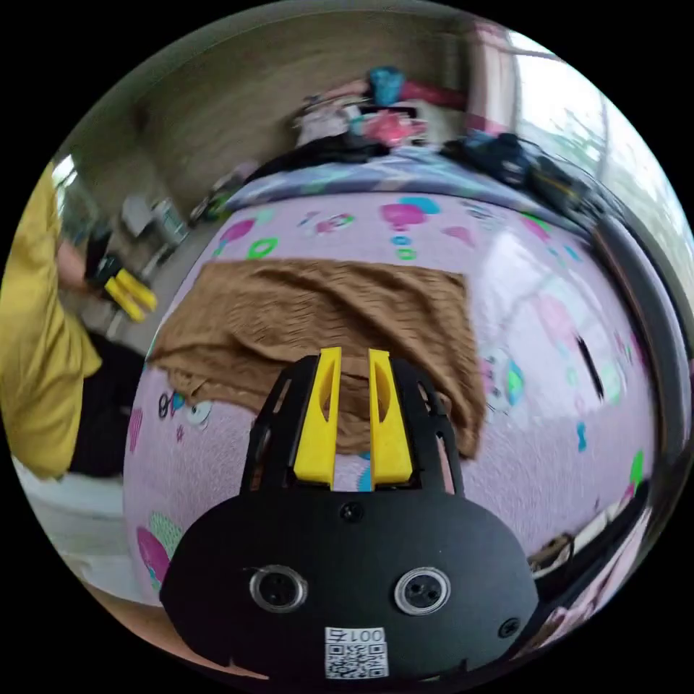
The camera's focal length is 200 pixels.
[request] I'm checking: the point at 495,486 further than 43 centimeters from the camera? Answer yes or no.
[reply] no
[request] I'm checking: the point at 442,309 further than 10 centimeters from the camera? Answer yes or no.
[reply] yes
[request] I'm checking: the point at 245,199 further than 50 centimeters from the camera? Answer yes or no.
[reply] yes
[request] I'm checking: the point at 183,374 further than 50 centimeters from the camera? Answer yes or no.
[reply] no
